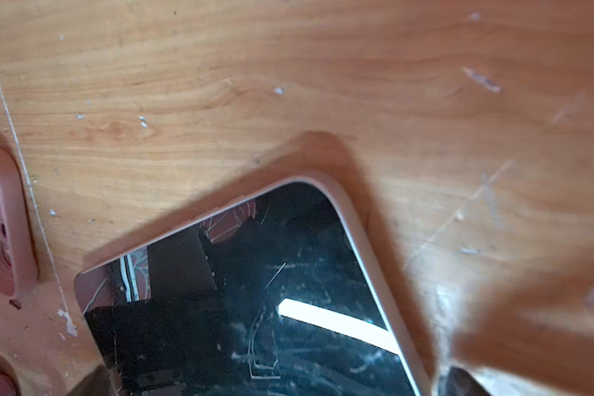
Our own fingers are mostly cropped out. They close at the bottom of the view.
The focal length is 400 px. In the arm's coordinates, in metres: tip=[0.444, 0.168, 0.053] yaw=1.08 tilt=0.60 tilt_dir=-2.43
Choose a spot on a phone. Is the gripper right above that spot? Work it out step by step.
Phone: at (261, 323)
Spot straight below the gripper: (316, 332)
Offset right in the picture ≈ -0.019 m
Offset up in the picture ≈ -0.005 m, ignoring height (the point only appears above the landing spot because of the viewpoint)
Picture right, in the arm's axes = (cos(yaw), sin(yaw)) = (cos(1.08), sin(1.08)) = (0.471, 0.882)
Picture up, in the arm's axes = (-sin(yaw), cos(yaw)) = (-0.882, 0.471)
Move = offset right · picture right + offset up · picture up = -0.019 · (0.471, 0.882) + (-0.005) · (-0.882, 0.471) = (-0.005, -0.019) m
New position = tip + move = (0.444, 0.168) + (-0.005, -0.019) = (0.439, 0.149) m
Length of the move = √((-0.005)² + (-0.019)²) = 0.01965 m
Lined up (within 0.02 m)? 0.01965 < 0.02, so yes
